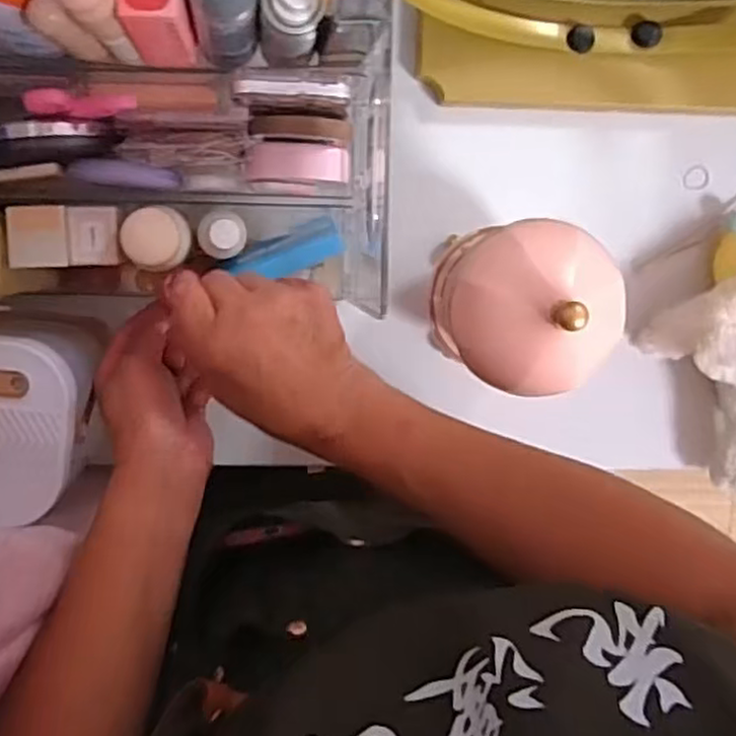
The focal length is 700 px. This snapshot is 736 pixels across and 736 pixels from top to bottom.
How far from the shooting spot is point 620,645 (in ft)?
0.832

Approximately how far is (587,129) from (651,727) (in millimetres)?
468

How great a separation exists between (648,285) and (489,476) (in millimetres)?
298

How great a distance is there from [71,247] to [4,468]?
0.142m

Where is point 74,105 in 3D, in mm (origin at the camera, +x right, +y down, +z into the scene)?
(-164, -146, 364)

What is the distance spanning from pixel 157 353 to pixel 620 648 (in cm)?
33.0

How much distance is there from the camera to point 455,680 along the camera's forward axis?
0.838ft

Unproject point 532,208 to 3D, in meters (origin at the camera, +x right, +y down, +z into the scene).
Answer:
(0.134, -0.135, 0.591)

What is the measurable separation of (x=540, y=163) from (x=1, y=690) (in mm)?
517

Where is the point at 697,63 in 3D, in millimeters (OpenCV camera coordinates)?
(249, -236, 551)

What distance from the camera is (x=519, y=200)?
58.9cm

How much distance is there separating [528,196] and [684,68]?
0.480 feet

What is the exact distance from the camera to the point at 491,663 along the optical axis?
0.248m

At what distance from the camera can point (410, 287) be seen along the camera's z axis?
606mm

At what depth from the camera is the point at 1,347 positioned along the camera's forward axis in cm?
40.3

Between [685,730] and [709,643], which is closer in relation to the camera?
[685,730]

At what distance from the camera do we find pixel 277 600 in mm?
396

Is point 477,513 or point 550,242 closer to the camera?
point 477,513

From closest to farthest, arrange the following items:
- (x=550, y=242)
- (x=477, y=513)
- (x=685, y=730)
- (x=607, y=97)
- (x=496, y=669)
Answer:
(x=685, y=730) < (x=496, y=669) < (x=477, y=513) < (x=550, y=242) < (x=607, y=97)

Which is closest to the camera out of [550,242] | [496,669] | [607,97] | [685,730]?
[685,730]

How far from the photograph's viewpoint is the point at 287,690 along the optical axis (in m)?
0.267

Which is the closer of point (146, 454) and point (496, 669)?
point (496, 669)

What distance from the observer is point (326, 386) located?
15.93 inches
